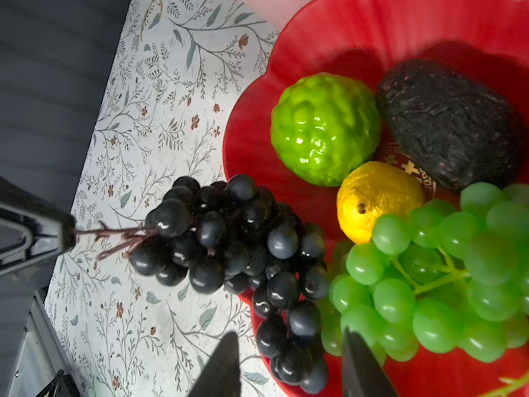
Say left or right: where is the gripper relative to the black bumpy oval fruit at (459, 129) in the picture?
Left.

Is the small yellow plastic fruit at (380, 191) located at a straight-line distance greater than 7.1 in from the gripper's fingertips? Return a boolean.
False

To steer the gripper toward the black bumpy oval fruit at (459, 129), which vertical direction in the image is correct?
Up.

